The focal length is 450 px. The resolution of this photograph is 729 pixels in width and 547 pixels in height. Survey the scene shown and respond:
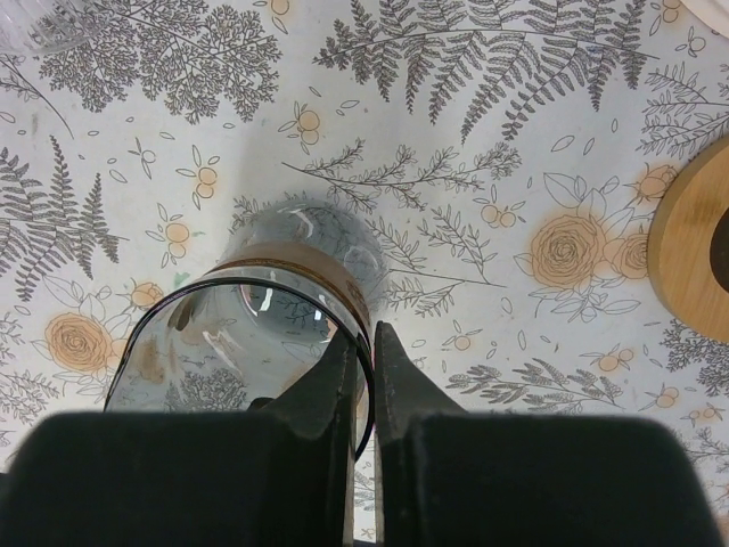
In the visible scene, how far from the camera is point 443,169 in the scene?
0.757 ft

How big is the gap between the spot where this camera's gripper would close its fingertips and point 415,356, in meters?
0.124

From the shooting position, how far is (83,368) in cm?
27.4

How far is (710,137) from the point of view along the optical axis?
223mm

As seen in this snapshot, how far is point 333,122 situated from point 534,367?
18.2 cm

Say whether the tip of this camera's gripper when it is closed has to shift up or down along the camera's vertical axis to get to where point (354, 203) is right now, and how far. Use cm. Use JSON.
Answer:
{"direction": "up", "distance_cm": 5.9}

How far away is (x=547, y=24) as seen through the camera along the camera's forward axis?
20.8cm

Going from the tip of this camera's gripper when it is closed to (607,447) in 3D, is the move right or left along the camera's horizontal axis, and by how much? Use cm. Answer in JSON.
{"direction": "right", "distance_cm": 1.9}

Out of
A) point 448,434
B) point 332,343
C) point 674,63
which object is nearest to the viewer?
point 448,434

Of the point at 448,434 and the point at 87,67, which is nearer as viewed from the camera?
the point at 448,434

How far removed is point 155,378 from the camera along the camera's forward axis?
0.491 feet

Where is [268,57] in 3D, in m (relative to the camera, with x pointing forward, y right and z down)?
(0.215, -0.049, -0.107)

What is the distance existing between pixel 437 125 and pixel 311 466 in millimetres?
206

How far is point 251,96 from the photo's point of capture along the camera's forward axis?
0.221m

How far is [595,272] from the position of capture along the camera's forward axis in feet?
0.811

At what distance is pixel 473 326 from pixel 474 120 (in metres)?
0.113

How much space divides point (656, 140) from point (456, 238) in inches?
4.38

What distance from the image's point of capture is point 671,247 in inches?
9.05

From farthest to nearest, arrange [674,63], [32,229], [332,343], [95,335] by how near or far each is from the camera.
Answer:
1. [95,335]
2. [32,229]
3. [674,63]
4. [332,343]

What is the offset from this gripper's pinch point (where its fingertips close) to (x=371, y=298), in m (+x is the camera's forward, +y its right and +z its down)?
(0.105, 0.003, -0.008)

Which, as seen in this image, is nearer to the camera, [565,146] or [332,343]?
[332,343]

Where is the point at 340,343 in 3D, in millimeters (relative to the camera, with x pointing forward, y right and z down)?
(123, -8, 18)

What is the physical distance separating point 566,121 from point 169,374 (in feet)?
0.700

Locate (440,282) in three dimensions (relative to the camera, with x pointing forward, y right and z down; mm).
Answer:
(251, 40, 2)

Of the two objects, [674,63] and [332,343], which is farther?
[674,63]

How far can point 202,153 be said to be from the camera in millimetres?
230

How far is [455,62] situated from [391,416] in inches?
7.58
